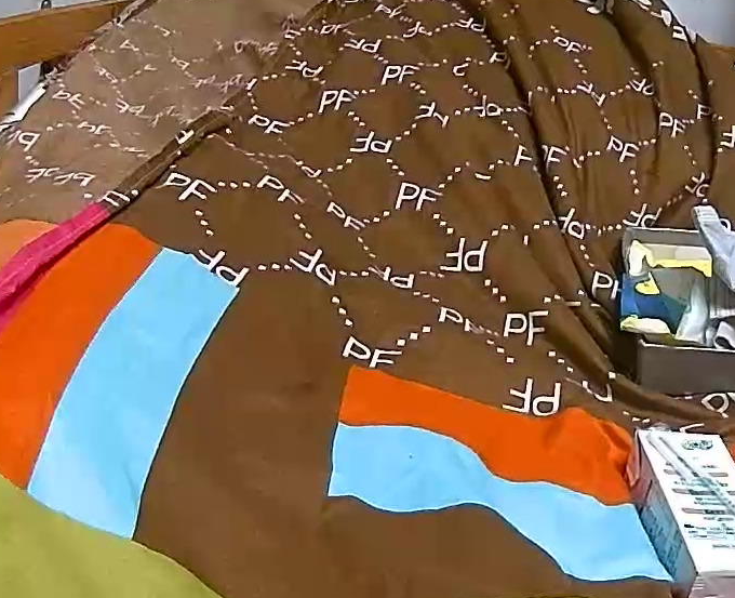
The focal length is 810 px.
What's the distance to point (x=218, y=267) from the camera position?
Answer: Around 450mm.
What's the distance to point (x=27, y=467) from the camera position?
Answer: Around 274mm.
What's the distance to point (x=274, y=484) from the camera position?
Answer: Around 341mm.
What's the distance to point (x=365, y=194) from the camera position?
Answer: Around 647mm.
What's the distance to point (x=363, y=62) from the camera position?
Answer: Around 778mm.
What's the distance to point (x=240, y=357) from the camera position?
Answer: Around 396mm.
